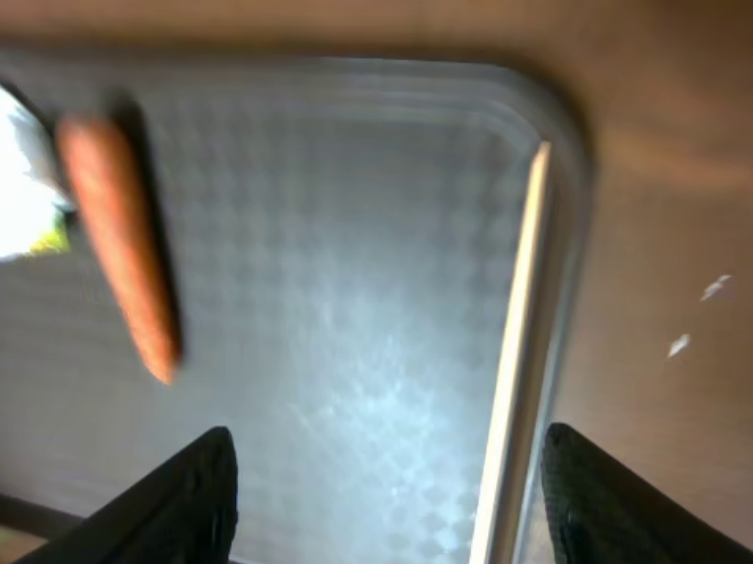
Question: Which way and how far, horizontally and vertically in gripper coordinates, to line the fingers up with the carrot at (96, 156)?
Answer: left by 0.126 m and up by 0.028 m

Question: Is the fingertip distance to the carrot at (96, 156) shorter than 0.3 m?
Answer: yes

